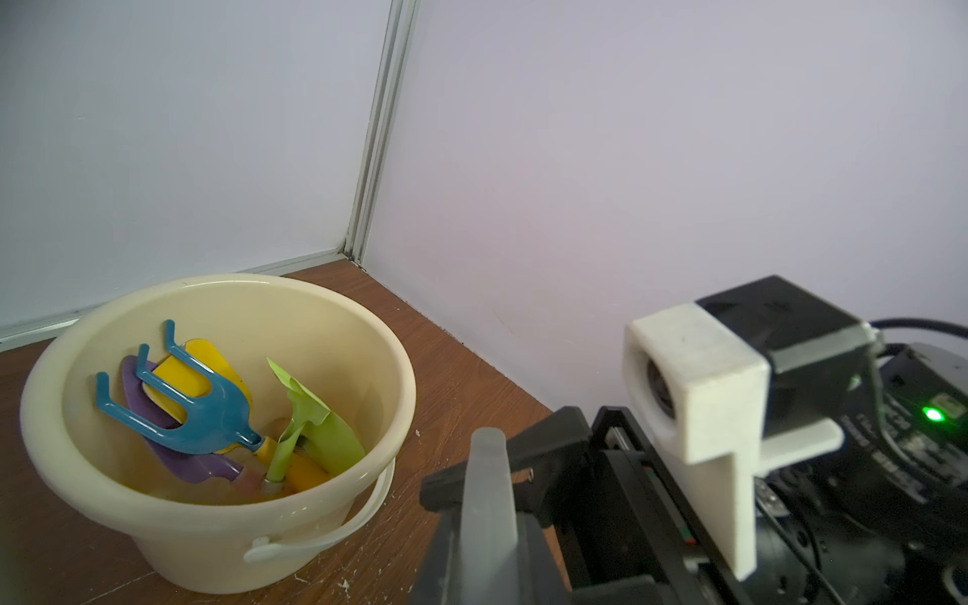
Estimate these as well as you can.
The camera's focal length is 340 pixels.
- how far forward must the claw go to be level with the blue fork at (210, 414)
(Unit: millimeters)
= 147
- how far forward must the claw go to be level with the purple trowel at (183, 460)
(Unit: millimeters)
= 123
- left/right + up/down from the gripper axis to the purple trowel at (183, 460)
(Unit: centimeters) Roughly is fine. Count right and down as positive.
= -23, 11
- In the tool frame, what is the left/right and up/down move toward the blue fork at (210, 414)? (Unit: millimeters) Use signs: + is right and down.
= -216, 91
